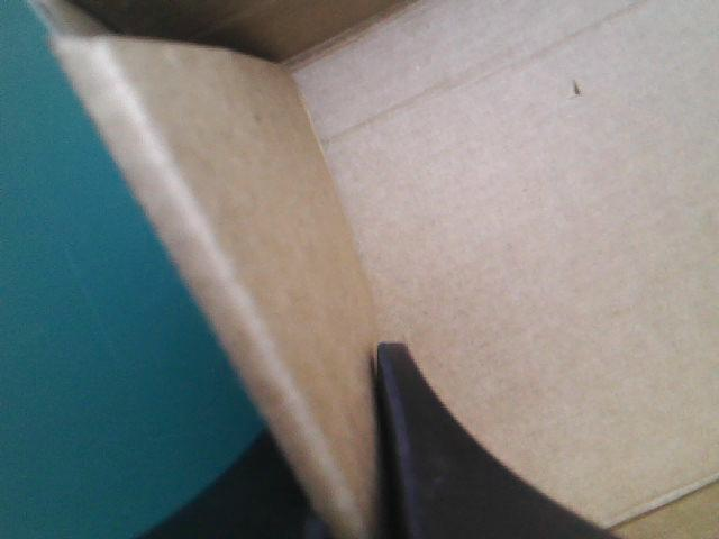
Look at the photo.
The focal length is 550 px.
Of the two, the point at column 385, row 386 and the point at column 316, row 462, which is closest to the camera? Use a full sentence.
When the point at column 385, row 386 and the point at column 316, row 462 are compared by distance to the camera, the closer is the point at column 316, row 462.
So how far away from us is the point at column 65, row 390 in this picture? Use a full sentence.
The estimated depth of the point at column 65, row 390 from the camera is 21.0 cm.
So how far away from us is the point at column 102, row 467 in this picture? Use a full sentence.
The distance from the camera to the point at column 102, row 467 is 21.3 cm.
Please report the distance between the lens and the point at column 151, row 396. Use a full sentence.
The picture puts the point at column 151, row 396 at a depth of 21.0 cm.
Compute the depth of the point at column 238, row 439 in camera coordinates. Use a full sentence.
The range from the camera to the point at column 238, row 439 is 21.0 cm.
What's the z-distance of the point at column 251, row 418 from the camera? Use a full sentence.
The picture puts the point at column 251, row 418 at a depth of 20.9 cm.
